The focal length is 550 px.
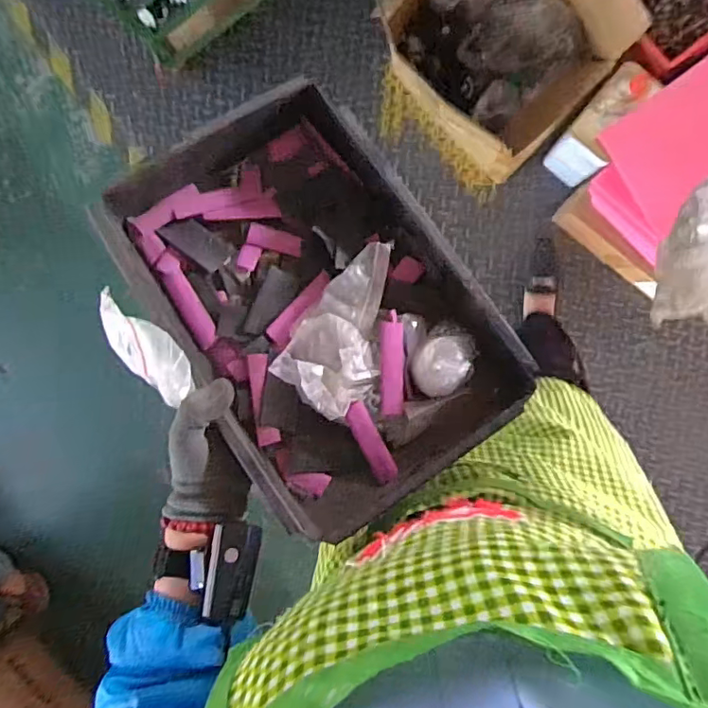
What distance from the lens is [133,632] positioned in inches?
16.05

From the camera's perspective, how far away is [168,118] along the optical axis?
1438 millimetres

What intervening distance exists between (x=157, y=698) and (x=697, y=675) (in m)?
0.34

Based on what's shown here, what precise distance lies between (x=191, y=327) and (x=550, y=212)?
108.7 cm

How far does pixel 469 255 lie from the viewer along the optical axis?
1375 mm

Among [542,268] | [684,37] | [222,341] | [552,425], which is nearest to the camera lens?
[222,341]

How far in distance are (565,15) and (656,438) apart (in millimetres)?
985

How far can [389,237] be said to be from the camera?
0.55 m

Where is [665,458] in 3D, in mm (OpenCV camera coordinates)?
(771, 259, 1366)

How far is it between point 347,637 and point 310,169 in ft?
1.47

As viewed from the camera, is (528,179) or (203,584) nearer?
(203,584)

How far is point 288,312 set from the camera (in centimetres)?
50.7

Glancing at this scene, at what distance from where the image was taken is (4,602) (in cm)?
143.4

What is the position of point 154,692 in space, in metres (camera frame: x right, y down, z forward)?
(-0.138, 0.234, 0.383)

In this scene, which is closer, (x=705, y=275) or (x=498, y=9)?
(x=705, y=275)

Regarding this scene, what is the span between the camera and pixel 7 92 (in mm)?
1489

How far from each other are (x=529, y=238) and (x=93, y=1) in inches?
47.29

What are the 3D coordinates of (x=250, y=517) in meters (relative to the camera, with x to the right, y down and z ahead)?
(-0.082, 0.129, 0.436)

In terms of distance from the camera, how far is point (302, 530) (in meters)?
0.44

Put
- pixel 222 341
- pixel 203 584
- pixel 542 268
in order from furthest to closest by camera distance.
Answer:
pixel 542 268 > pixel 222 341 > pixel 203 584

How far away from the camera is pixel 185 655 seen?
390mm

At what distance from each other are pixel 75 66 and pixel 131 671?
1.53 m

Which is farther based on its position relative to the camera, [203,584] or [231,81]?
[231,81]
